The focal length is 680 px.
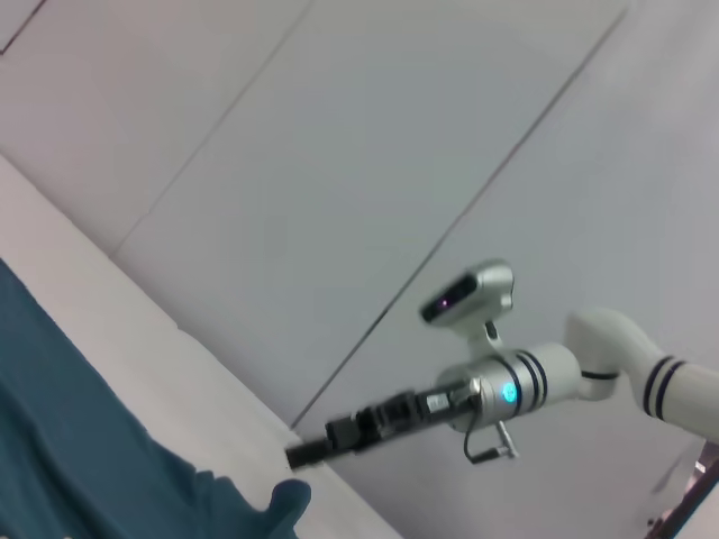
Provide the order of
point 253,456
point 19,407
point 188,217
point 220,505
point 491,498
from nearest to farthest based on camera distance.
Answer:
point 19,407 → point 220,505 → point 253,456 → point 491,498 → point 188,217

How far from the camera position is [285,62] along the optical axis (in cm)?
101.7

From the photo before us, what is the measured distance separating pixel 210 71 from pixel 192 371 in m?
0.483

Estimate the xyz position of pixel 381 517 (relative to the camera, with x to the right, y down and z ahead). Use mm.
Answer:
(37, 308, 872)

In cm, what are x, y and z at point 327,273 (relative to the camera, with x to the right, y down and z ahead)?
(-3.4, -0.1, 95.0)

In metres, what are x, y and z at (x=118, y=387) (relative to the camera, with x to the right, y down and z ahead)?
(-0.204, 0.100, 0.603)

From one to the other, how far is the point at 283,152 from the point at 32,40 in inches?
18.94

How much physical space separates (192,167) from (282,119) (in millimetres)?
155

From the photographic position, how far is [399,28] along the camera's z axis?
980 mm

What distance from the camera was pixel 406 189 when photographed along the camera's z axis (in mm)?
943

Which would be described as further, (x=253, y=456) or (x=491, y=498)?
(x=491, y=498)

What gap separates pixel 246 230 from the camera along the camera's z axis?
99.2 centimetres

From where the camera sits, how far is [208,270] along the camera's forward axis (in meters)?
0.995

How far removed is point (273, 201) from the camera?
3.245 ft

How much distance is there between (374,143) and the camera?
96.4 centimetres

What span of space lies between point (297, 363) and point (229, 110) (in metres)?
0.395

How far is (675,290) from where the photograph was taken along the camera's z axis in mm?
839

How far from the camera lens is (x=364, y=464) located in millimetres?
890

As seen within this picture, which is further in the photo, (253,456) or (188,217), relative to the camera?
(188,217)

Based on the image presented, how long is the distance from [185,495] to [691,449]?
1.990ft

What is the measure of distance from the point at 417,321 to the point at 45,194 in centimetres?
62.5

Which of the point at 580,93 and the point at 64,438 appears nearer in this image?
the point at 64,438

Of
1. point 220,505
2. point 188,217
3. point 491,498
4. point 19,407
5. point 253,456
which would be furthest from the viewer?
point 188,217
